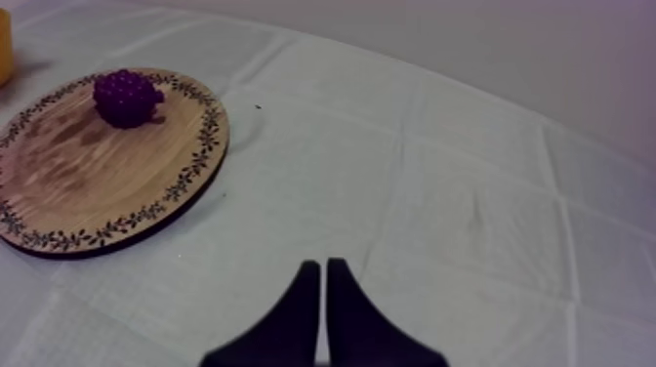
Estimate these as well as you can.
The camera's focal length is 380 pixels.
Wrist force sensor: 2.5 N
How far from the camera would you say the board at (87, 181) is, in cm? Roughly 29.4cm.
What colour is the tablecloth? The tablecloth is white.
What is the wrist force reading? 2.5 N
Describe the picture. A dark two-fingered gripper is over a cloth-covered table, where a bumpy purple object sits on a round wooden board with a leafy border.
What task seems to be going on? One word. Grasping
